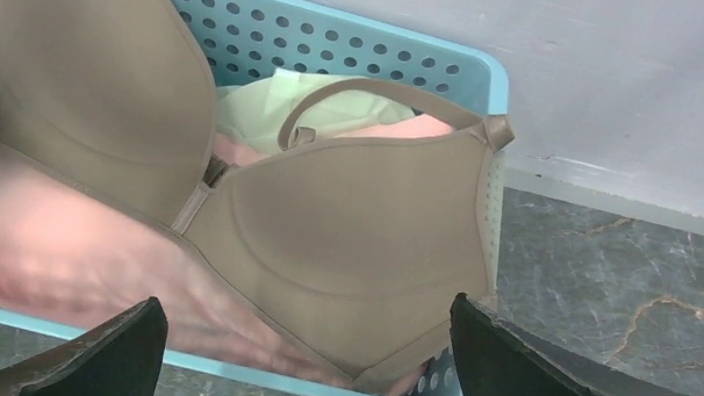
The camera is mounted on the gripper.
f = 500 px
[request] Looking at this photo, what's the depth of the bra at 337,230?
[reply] 25.4 centimetres
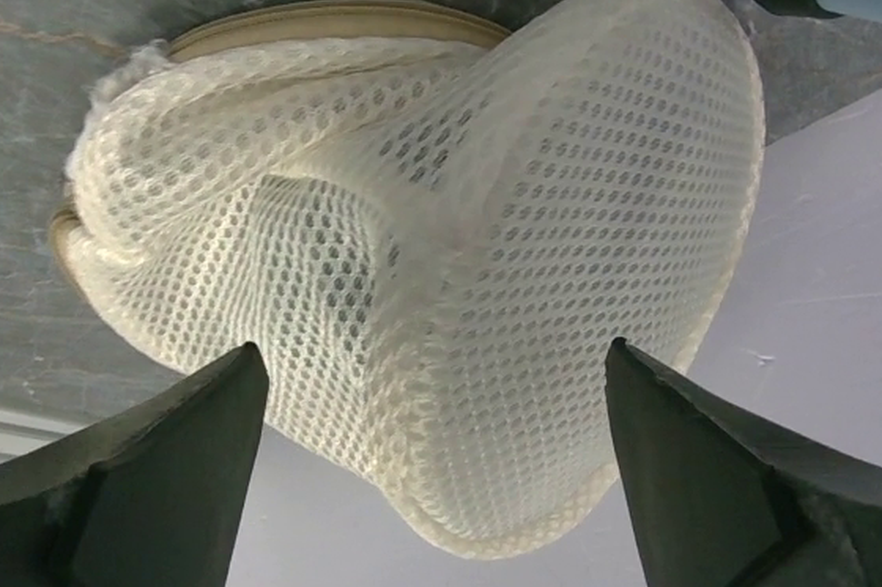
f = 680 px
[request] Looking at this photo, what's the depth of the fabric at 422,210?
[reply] 13.2 centimetres
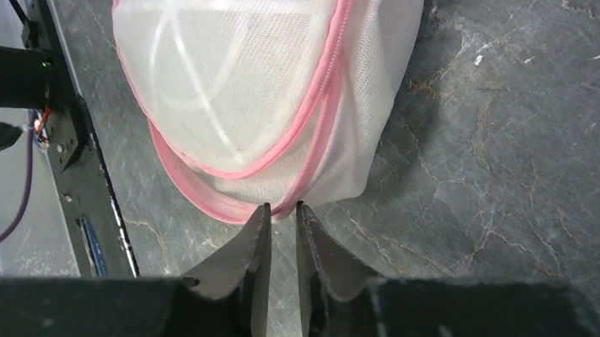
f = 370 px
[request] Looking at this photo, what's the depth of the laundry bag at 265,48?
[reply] 13.1 centimetres
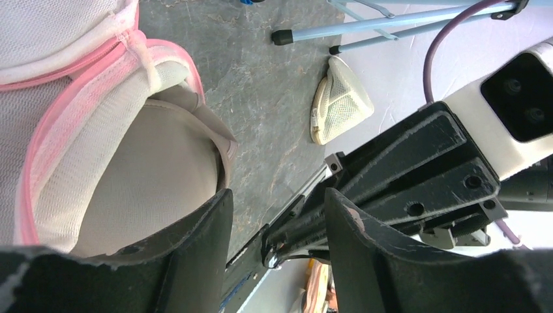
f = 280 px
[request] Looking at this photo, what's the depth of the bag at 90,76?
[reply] 13.2 centimetres
